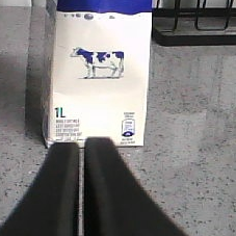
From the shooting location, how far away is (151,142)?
405mm

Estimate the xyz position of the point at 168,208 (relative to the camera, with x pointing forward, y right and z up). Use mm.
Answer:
(333, 31, -56)

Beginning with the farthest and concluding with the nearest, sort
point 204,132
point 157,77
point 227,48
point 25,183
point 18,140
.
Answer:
point 227,48, point 157,77, point 204,132, point 18,140, point 25,183

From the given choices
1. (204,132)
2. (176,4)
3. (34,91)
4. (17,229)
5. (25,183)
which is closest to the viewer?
(17,229)

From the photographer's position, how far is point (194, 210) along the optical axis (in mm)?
333

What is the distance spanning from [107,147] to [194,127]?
32.6 cm

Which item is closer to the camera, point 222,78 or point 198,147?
point 198,147

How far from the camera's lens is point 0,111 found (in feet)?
1.421

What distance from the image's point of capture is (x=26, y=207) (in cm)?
8.8

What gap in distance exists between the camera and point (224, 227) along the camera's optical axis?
32.1 centimetres

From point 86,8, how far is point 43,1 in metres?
0.454

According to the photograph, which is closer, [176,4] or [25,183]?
[25,183]

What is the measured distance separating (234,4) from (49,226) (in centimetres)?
72.8

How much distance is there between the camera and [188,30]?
0.674m

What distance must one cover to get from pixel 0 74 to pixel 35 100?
0.238 ft

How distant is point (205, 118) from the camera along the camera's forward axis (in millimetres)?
450

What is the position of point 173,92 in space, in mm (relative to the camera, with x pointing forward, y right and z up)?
(499, 53, 25)

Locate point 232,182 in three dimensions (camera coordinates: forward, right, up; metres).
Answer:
(0.365, 0.078, -0.043)

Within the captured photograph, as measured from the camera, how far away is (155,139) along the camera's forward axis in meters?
0.409

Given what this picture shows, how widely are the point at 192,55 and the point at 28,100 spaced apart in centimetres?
22.8

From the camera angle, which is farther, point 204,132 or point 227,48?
point 227,48

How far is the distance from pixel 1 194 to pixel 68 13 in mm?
125

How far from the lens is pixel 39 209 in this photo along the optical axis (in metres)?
0.088
